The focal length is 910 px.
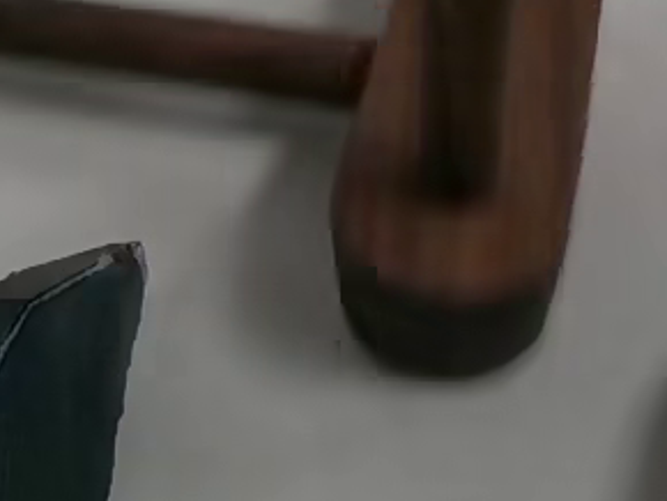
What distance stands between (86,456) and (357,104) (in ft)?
0.163

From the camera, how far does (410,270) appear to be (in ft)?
0.290

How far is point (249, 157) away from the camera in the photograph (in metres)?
0.112

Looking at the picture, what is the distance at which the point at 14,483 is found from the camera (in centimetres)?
7.1

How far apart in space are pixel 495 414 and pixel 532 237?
1.9 cm

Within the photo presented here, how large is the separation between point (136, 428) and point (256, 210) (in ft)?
0.093

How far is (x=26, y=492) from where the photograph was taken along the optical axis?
0.073 meters

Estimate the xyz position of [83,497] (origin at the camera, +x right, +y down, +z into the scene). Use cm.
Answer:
(-2.3, 2.3, 8.6)

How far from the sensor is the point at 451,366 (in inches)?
3.74

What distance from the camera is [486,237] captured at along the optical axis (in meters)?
0.089

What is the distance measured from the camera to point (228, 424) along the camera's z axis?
9.6cm

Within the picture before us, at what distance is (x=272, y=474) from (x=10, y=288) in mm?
32

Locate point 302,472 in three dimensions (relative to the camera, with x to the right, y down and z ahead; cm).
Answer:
(-0.3, 2.2, 9.3)

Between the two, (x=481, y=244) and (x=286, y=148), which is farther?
(x=286, y=148)

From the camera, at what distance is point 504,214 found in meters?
0.091

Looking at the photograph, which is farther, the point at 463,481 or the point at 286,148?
the point at 286,148

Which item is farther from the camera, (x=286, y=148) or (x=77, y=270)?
(x=286, y=148)

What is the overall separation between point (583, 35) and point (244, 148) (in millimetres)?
43

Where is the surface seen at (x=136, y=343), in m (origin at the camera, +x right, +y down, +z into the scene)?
(-0.022, 0.010, 0.102)

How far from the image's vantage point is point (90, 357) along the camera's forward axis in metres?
0.087

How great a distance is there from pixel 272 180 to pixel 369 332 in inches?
0.97
